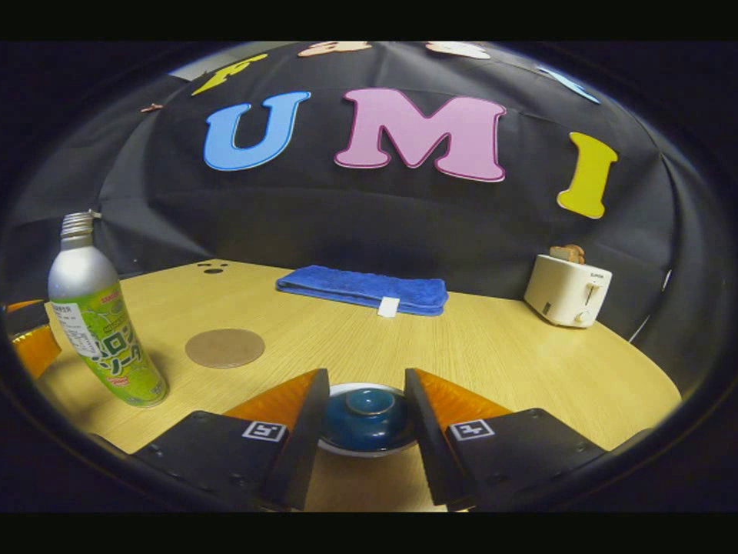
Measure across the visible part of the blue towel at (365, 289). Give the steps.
Physical size ≈ 33.7 cm
Opposite edges: (278, 280), (446, 298)
Size in the image = √((446 − 278)² + (298 − 280)²) = 169 px
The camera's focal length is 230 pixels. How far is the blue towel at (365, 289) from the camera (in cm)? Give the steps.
Depth = focal length × physical size / size in the image = 230 × 33.7 / 169 = 45.9 cm
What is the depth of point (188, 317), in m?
0.27
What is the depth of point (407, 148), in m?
0.37
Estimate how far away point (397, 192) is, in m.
0.44
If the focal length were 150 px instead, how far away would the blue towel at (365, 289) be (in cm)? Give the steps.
Depth = focal length × physical size / size in the image = 150 × 33.7 / 169 = 29.9 cm
